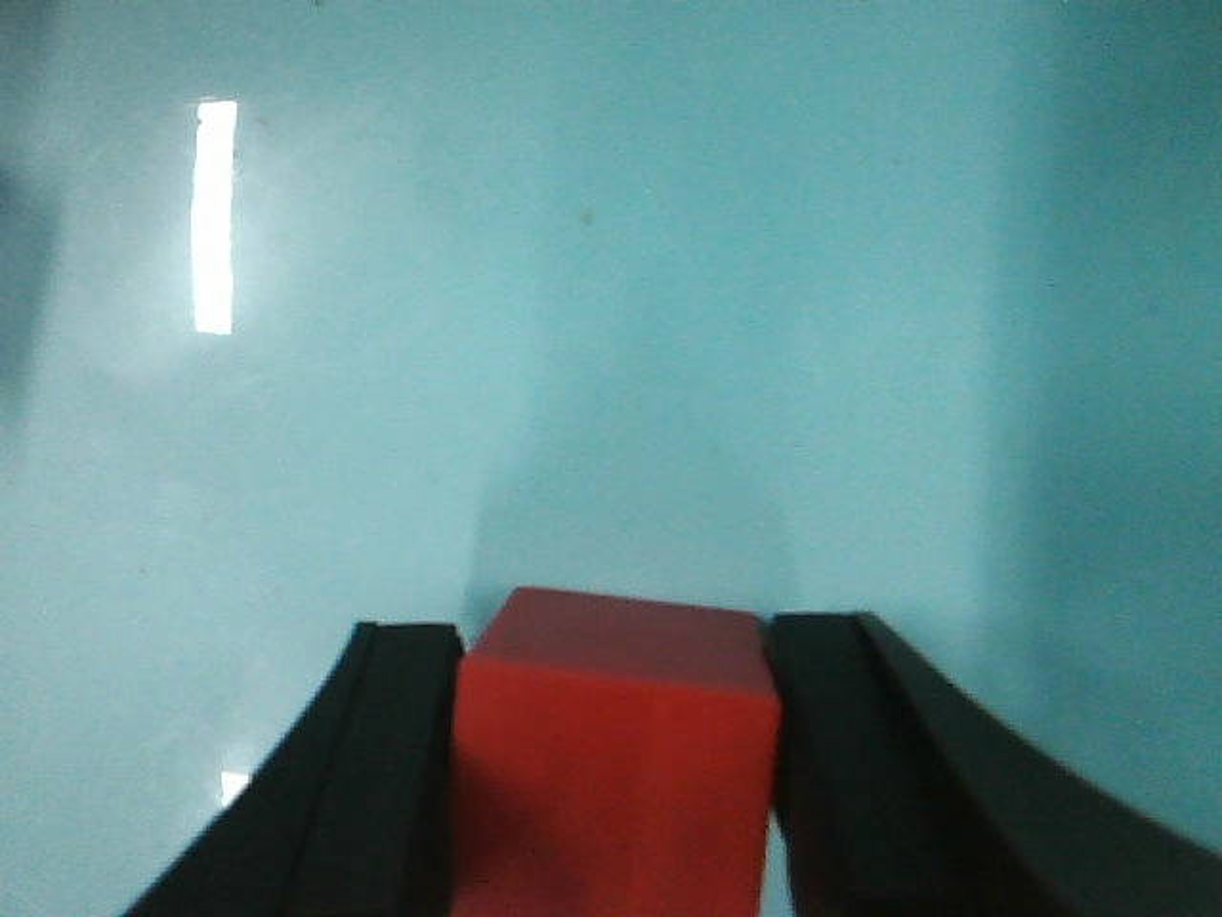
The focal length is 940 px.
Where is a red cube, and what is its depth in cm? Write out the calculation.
Pixel: (615, 765)
Endpoints: (454, 751), (775, 759)
Span in pixels = √((775 − 454)² + (759 − 751)²) = 321 px
Actual span ≈ 3.3 cm
Distance from the camera = focal length × actual span / span in pixels = 940 × 3.3 / 321 = 9.7 cm
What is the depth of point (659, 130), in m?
0.144
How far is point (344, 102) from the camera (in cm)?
14.9
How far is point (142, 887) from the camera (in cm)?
14.7
